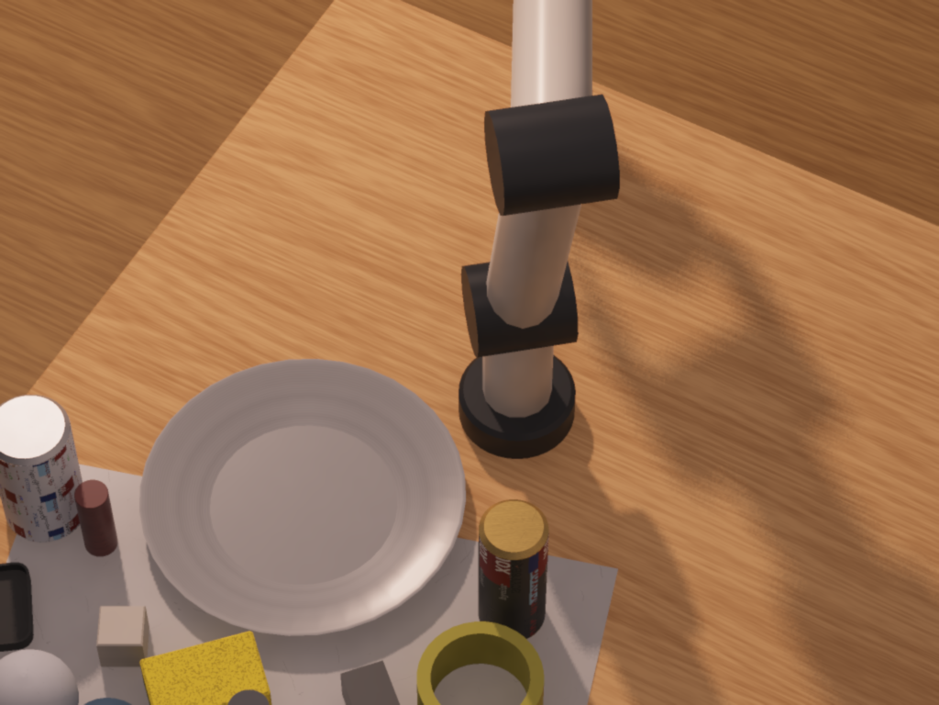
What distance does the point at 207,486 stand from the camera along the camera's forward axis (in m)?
2.295

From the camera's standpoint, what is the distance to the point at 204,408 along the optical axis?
232.4cm

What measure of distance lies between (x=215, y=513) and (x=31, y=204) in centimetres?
110.7

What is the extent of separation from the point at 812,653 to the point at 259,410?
0.494 m

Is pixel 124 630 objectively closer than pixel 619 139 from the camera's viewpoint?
Yes

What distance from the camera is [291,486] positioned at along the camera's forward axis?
2297mm

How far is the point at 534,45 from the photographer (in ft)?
6.445

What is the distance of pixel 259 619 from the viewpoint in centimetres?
221.1

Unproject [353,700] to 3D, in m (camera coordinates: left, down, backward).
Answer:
(0.088, 0.265, -2.152)

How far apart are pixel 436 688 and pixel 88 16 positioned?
4.946 ft

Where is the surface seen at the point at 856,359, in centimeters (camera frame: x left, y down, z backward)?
(-32.6, 0.6, -237.5)

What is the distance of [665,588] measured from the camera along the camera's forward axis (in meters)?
2.248

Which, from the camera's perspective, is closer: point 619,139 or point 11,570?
point 11,570

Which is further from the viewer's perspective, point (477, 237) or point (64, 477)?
point (477, 237)

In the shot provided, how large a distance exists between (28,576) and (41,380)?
0.197 meters

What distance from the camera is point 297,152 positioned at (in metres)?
2.503

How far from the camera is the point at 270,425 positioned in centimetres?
232.9
